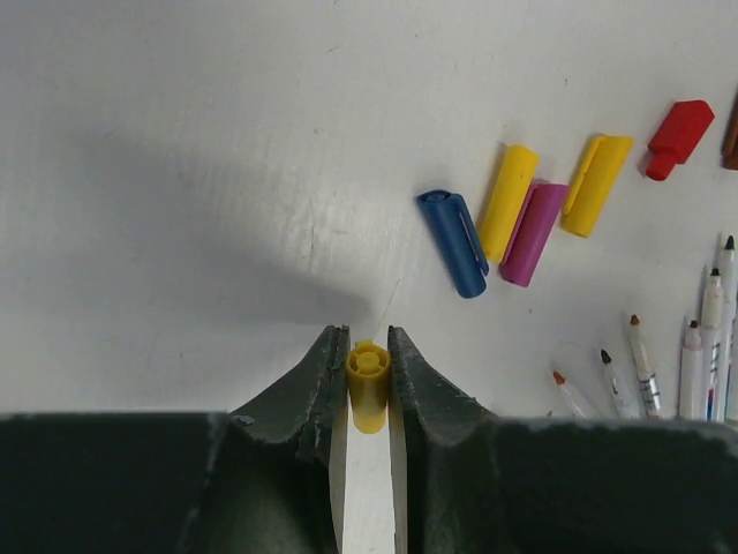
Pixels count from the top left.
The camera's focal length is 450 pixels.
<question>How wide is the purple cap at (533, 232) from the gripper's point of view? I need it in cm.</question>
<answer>1.3cm</answer>
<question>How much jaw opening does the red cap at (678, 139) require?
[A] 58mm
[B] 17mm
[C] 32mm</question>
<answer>[B] 17mm</answer>
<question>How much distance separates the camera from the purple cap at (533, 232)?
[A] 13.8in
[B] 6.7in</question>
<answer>[B] 6.7in</answer>
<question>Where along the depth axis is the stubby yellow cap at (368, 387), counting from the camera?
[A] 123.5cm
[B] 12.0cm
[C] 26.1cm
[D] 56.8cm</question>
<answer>[B] 12.0cm</answer>
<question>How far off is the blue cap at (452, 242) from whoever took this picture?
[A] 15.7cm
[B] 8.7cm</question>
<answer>[A] 15.7cm</answer>
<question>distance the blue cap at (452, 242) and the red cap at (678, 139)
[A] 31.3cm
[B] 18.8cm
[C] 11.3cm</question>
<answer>[C] 11.3cm</answer>
